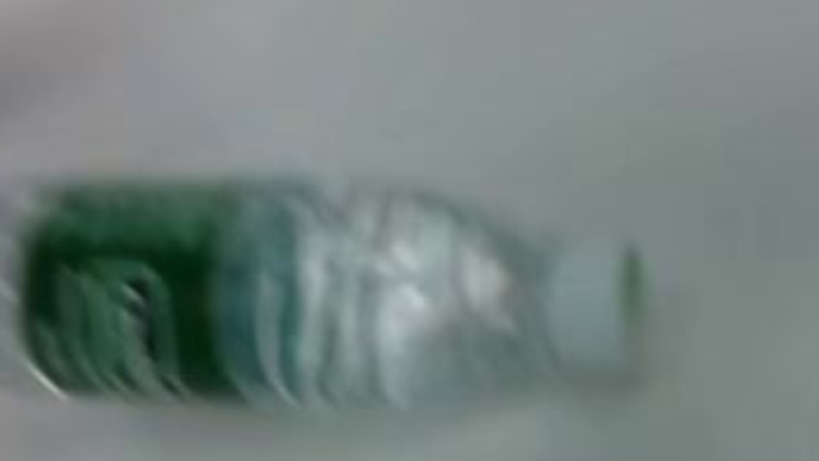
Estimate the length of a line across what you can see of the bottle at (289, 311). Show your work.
True span ≈ 6.1 cm
Endpoints: (283, 413), (299, 175)
Span in pixels = √((299 - 283)² + (413 - 175)²) = 239 px
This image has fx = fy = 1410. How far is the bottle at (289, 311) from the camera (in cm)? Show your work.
Distance from the camera = focal length · true span / span in pixels = 1410 · 6.1 / 239 = 36.0 cm
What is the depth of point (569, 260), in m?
0.341
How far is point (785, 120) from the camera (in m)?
0.398
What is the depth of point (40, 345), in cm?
35.9
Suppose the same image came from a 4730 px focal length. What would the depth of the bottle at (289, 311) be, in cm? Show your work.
Distance from the camera = focal length · true span / span in pixels = 4730 · 6.1 / 239 = 120.7 cm
